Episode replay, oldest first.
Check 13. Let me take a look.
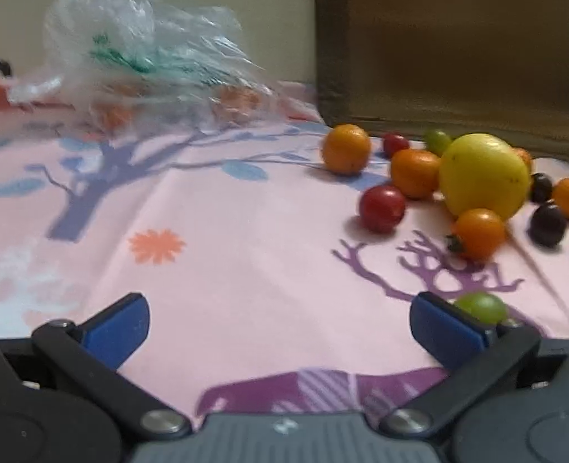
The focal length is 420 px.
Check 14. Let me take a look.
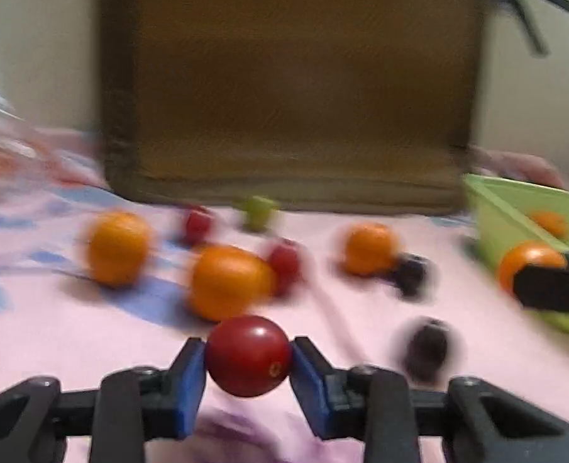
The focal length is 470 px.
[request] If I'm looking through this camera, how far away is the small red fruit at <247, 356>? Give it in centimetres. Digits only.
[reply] 13.1
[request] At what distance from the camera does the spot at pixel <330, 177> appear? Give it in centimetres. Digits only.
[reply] 41.2
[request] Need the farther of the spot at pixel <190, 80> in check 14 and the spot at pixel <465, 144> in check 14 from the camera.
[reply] spot at pixel <465, 144> in check 14
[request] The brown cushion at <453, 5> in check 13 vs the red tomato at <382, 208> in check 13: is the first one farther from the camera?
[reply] Yes
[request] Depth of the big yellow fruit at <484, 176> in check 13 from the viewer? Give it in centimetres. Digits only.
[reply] 22.9
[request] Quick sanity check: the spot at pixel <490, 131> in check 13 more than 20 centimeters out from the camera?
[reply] Yes
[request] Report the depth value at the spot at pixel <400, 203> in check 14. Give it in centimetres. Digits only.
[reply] 41.6
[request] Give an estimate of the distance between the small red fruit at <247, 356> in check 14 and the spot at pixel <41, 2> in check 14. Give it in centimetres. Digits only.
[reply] 35.3
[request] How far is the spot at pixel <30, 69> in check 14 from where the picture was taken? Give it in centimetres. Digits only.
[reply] 34.3
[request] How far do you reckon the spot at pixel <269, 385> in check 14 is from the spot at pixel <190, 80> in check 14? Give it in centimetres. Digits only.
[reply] 31.1
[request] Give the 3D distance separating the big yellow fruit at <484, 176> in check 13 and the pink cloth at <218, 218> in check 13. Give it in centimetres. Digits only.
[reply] 16.5
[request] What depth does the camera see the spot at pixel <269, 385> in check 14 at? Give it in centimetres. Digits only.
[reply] 13.4
